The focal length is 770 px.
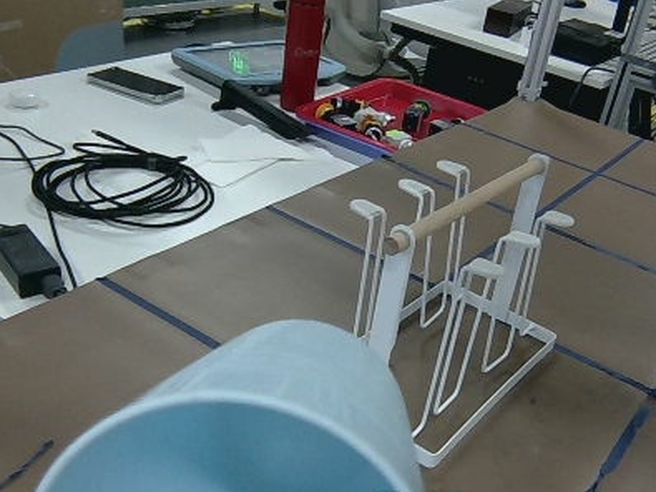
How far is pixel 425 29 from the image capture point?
7.039 ft

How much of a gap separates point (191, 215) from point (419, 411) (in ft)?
1.66

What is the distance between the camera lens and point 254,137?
1288 mm

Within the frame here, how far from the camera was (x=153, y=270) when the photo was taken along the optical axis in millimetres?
772

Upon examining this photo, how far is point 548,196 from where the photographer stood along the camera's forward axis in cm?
104.6

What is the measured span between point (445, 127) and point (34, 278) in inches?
30.70

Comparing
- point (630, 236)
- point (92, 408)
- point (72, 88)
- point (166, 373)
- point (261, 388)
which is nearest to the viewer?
point (261, 388)

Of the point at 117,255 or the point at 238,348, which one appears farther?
the point at 117,255

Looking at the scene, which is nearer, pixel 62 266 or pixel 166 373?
pixel 166 373

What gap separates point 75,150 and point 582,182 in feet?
2.44

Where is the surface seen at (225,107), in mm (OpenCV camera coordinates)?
(-180, -244, 1378)

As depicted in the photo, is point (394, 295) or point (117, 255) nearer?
point (394, 295)

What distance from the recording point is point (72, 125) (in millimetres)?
1241

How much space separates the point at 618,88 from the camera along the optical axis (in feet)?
6.20

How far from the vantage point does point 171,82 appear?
1.46m

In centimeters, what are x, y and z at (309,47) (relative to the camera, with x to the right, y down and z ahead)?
(-3.1, -34.8, 136.7)

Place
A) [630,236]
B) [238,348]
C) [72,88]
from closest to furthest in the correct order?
[238,348]
[630,236]
[72,88]

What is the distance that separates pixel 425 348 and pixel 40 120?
2.650 feet

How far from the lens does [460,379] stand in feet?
2.13

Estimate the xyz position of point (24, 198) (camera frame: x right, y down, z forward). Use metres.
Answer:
(-0.392, -0.061, 1.023)

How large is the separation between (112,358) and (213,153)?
1.995ft

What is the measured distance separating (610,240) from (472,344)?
336 millimetres

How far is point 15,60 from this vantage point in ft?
9.58
